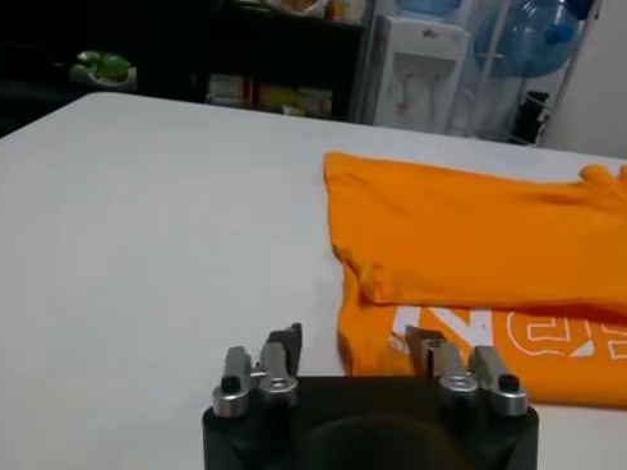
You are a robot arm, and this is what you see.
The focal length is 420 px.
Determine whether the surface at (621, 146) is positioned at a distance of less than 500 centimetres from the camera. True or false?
true
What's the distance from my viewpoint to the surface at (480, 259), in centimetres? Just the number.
29.2
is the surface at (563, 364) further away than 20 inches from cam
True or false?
false
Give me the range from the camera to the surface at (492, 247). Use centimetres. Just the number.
31.0
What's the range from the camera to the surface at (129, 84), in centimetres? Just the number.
155.3
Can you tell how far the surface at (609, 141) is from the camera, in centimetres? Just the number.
209.7
